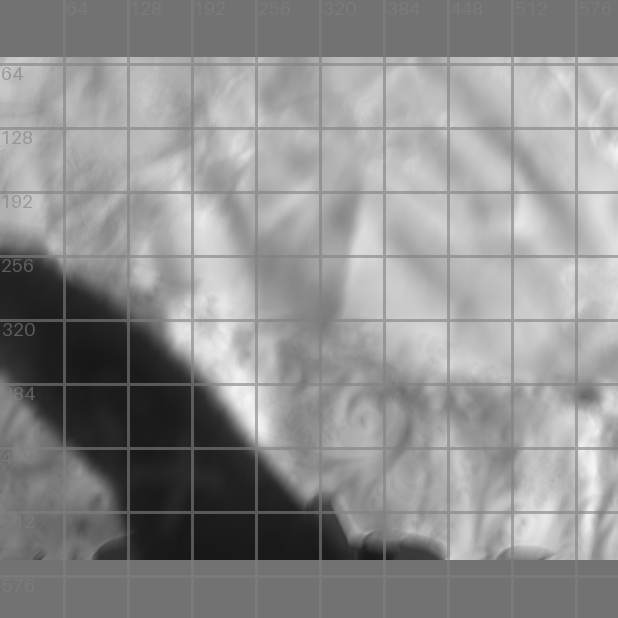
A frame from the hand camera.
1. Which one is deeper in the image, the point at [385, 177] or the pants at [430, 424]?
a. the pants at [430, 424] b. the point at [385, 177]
b.
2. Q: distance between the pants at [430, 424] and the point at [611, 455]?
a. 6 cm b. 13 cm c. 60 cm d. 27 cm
a.
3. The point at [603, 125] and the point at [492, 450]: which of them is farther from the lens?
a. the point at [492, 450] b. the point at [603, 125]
b.
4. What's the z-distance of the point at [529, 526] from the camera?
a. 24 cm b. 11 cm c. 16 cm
c.
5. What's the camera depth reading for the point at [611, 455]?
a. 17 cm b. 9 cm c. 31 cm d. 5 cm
a.
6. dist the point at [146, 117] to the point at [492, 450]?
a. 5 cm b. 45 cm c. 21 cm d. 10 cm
c.
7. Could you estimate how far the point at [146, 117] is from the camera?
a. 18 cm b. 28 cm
b.
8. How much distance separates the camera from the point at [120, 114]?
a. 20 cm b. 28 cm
b.
